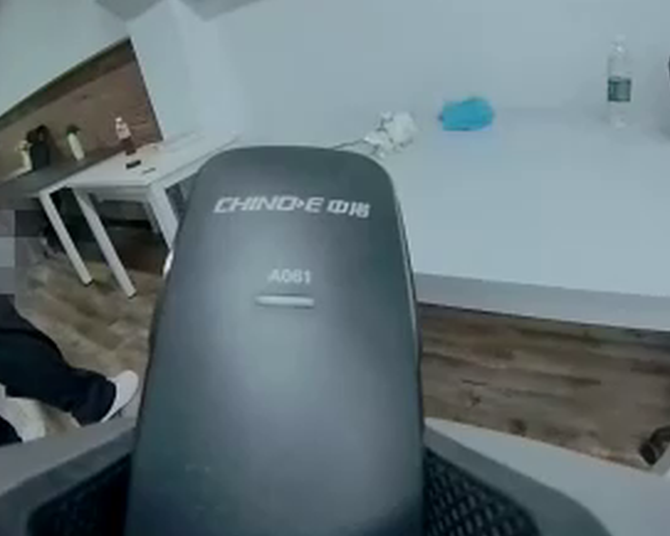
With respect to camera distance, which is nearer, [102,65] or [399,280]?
[399,280]

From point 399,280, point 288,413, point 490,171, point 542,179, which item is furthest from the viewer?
point 490,171

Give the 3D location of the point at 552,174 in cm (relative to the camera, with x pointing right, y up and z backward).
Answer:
(41.1, 17.0, -65.0)

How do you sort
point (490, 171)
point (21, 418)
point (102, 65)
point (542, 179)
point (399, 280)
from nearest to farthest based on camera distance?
1. point (399, 280)
2. point (542, 179)
3. point (490, 171)
4. point (21, 418)
5. point (102, 65)

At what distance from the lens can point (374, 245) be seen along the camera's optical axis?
10.4 centimetres

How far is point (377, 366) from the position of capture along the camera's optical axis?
0.088 metres

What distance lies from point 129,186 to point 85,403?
33.89 inches

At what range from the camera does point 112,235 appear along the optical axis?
283.4cm

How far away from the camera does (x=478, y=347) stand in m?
1.298

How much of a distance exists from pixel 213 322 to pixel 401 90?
1489 millimetres

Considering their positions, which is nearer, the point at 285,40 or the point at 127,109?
the point at 285,40

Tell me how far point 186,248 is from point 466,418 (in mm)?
1182

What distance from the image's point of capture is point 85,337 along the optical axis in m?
1.689

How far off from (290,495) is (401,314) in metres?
0.050

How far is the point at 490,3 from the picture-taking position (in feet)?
3.485

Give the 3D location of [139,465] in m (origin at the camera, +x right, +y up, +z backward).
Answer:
(-0.040, -0.043, -0.068)

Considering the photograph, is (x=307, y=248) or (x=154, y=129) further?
(x=154, y=129)

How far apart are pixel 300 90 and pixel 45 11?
83.86 inches

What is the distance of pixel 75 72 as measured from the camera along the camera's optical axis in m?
2.150

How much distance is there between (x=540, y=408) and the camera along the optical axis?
1.056m

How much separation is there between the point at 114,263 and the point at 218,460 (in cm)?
213.1

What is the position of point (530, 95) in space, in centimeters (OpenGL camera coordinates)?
(69.4, 58.9, -117.2)

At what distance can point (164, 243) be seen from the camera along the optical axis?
2.490 metres
